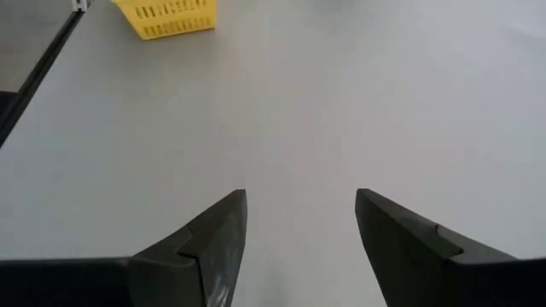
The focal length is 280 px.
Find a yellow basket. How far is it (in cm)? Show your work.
Location: (167, 17)
Edge pixels: (127, 20), (216, 20)
Size in pixels = 216 - 127 = 89 px
Physical size ≈ 9.4 cm
Distance from the camera = focal length · physical size / size in pixels = 280 · 9.4 / 89 = 29.6 cm
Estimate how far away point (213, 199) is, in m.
0.218
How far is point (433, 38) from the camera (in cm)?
32.5
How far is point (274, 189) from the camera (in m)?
0.223
